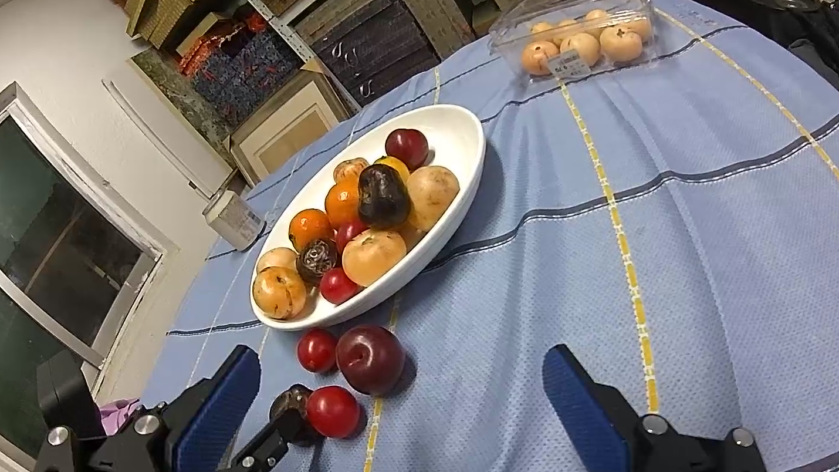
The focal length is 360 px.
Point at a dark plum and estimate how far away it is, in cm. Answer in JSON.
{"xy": [371, 358], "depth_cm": 18.5}
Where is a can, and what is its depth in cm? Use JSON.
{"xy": [233, 219], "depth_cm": 50.0}
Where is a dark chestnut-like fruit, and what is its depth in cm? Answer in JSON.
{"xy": [290, 401], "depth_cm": 21.6}
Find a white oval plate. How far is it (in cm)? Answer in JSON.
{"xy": [465, 193], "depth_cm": 21.9}
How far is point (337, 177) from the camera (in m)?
0.37
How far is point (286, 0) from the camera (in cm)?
106.4
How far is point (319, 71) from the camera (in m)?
1.23
